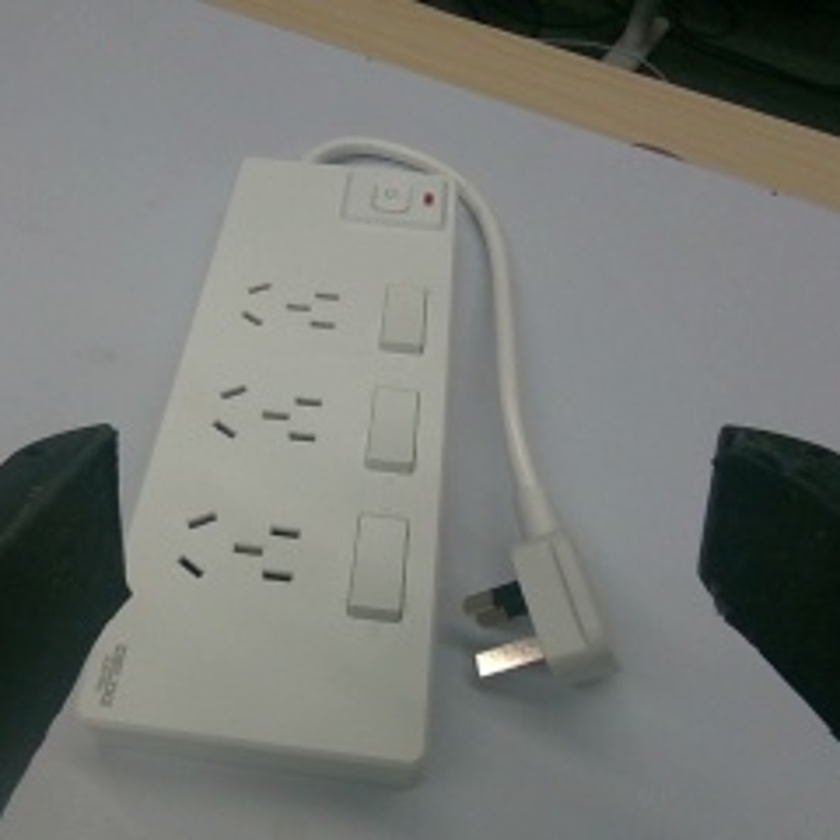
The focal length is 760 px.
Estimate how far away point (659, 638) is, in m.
0.221
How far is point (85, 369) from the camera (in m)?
0.271
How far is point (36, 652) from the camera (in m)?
0.077
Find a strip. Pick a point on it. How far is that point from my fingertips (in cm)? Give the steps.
Where the fingertips would meet: pixel (402, 463), depth ~ 11.2 cm
Strip: pixel (302, 460), depth ~ 22.3 cm
Forward = object depth - fingertip depth = 22.3 - 11.2 = 11.1 cm
Right of the fingertips ~ -2.0 cm
Down from the fingertips ~ 0.6 cm
Total distance = sqrt(forward**2 + right**2 + down**2) = sqrt(11.1**2 + (-2.0)**2 + 0.6**2) = 11.3 cm
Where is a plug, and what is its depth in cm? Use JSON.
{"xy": [544, 621], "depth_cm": 19.1}
